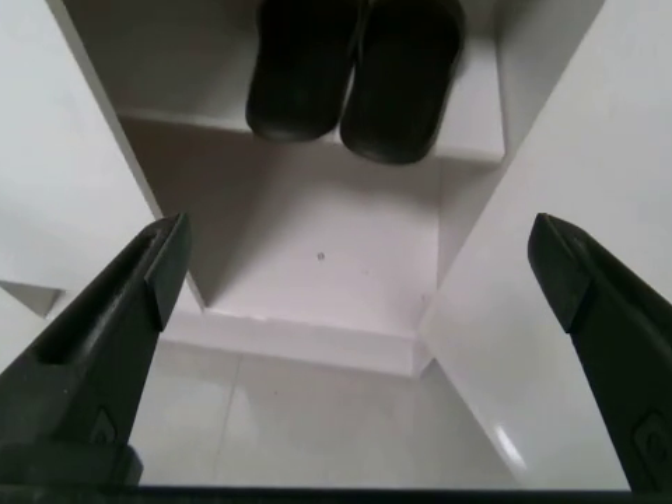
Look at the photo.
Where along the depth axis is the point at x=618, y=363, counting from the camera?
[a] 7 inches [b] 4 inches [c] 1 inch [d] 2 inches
b
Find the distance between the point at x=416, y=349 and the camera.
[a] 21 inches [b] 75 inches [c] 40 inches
a
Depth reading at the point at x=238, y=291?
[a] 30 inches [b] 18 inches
b
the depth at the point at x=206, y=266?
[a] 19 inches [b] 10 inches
a
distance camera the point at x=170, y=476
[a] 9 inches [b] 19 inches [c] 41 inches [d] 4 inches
b
